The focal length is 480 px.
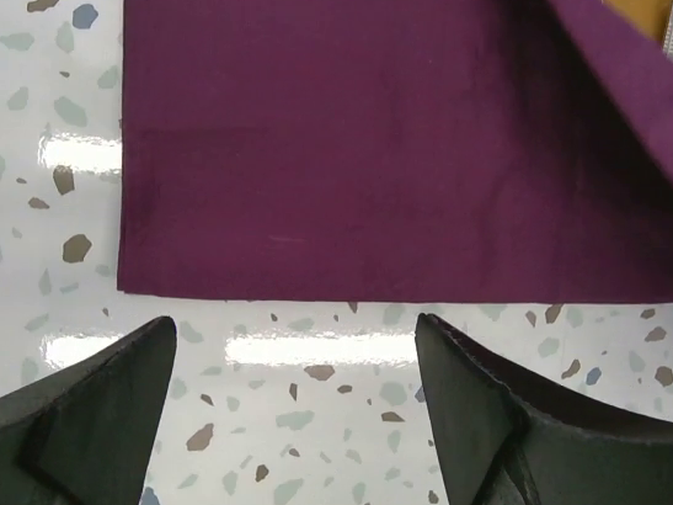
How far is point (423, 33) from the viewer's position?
30.9 cm

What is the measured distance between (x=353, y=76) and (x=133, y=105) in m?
0.136

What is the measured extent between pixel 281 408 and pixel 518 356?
0.182 metres

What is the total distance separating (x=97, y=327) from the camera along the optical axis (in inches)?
11.39

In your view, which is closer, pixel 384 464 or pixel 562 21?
pixel 562 21

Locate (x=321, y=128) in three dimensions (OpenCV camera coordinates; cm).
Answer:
(-1.0, -7.9, 30.5)

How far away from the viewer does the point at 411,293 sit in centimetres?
33.5

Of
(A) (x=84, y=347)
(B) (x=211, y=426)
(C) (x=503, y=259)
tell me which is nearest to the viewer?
(A) (x=84, y=347)

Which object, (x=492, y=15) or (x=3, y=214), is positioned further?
(x=492, y=15)

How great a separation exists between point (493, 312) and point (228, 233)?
0.657 feet

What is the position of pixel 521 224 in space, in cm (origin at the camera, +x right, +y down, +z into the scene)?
(13.2, -2.0, 34.5)

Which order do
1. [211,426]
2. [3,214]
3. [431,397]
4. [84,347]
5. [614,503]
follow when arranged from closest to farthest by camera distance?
[614,503] → [431,397] → [3,214] → [84,347] → [211,426]

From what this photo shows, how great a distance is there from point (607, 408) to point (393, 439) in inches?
11.42

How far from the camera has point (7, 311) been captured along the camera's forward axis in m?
0.276

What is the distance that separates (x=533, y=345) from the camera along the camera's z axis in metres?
0.369

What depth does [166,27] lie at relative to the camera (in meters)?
0.274

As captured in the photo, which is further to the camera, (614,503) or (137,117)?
(137,117)

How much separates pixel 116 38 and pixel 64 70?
3.5cm

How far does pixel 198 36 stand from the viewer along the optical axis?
278mm

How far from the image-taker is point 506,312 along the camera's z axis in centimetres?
35.9

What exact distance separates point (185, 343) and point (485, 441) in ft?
0.809

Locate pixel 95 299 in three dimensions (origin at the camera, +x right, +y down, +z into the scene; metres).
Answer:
(-0.147, 0.029, 0.287)

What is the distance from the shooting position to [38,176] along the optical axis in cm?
27.0
